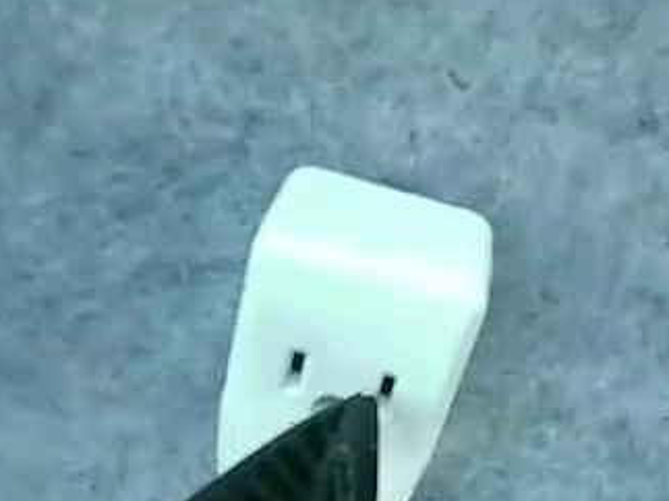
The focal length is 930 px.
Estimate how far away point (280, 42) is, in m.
0.12
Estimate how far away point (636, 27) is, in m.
0.12
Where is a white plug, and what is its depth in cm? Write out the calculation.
Location: (369, 278)
Edges: (239, 309), (457, 381)
Size in the image = √((457 - 239)² + (381 - 309)²) = 230 px
Actual size ≈ 3.3 cm
Depth = focal length · actual size / size in the image = 930 · 3.3 / 230 = 13.3 cm
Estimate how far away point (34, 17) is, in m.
0.12
